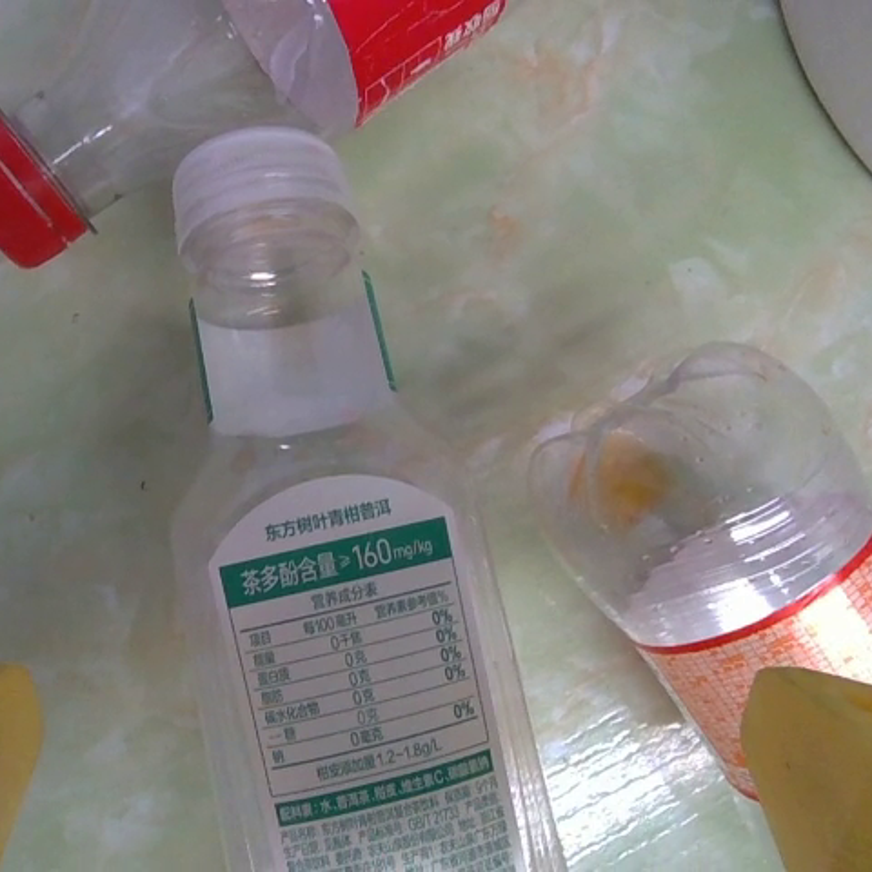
What move in the plane normal to the approach direction makes the tool tip face the white-capped bottle located at (364, 709) head-on? Measure in centimeters. -> 0.4 cm left and 2.5 cm down
How far to the side of the end effector does the green-and-white printed label located at (335, 576) lie? Measure in centimeters. -> 0.9 cm left
gripper cam: up or down to line up with the red label located at (395, 37)? -> up
